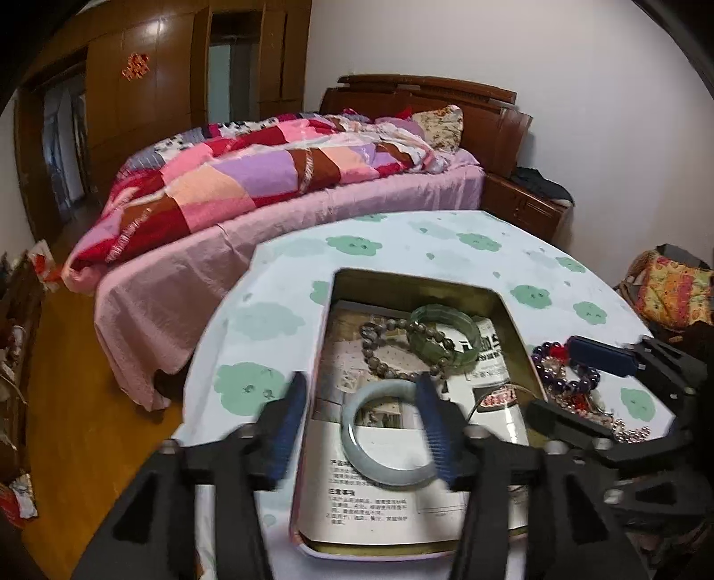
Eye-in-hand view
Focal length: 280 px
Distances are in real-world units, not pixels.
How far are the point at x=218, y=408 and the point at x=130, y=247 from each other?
62.9 cm
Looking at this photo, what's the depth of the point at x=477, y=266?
32.5 cm
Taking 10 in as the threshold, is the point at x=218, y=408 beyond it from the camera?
no
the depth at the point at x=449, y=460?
7.0 cm
